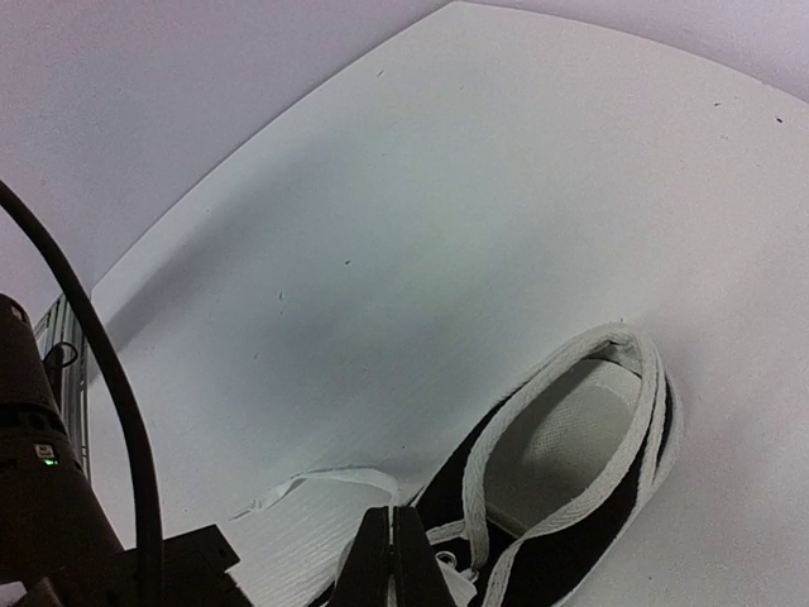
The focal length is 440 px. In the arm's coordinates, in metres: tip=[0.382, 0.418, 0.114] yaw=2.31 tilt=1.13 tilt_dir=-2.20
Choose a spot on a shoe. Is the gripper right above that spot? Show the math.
Shoe: at (554, 473)
Where the gripper would land: (455, 539)
Error right in the picture ≈ 0.034 m
Error up in the picture ≈ 0.024 m
Picture right, in the arm's axes = (cos(yaw), sin(yaw)) = (cos(2.31), sin(2.31)) = (-0.674, 0.739)
Picture up, in the arm's axes = (-sin(yaw), cos(yaw)) = (-0.739, -0.674)
Move = error right × picture right + error up × picture up = 0.034 × (-0.674, 0.739) + 0.024 × (-0.739, -0.674) = (-0.041, 0.009) m
Target = tip + move = (0.382, 0.418) + (-0.041, 0.009) = (0.341, 0.427) m
Length of the move = √((-0.041)² + 0.009²) = 0.042 m
Lined up (within 0.02 m)? 0.042 ≥ 0.02, so no
